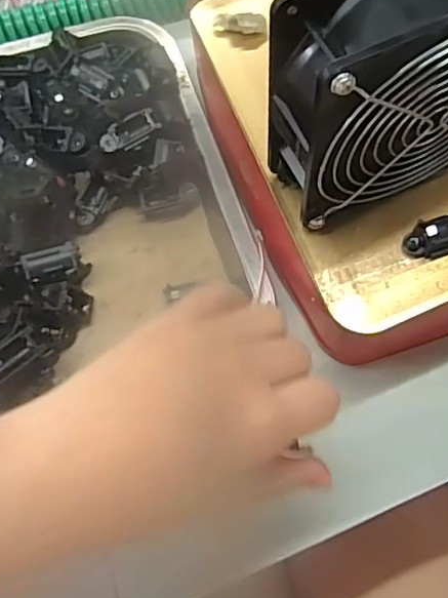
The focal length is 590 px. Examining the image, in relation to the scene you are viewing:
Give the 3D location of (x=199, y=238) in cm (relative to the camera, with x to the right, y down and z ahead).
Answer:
(-1.3, -3.9, 36.0)

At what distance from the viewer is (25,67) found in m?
0.377

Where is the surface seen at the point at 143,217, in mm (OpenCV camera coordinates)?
(-48, -53, 367)

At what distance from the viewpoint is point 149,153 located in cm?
36.4

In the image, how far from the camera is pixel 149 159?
0.364 meters

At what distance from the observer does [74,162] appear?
34.6cm

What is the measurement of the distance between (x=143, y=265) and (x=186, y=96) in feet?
0.367

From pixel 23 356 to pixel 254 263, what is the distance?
12.6cm

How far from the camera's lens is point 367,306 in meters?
0.274

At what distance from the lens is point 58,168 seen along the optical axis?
34.1 centimetres

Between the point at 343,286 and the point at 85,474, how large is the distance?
0.451 feet

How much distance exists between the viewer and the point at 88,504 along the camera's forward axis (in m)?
0.205

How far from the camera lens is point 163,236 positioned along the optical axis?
36.3 centimetres

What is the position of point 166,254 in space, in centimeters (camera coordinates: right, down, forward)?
(-3.3, -2.9, 35.9)

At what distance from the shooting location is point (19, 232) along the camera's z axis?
343 mm
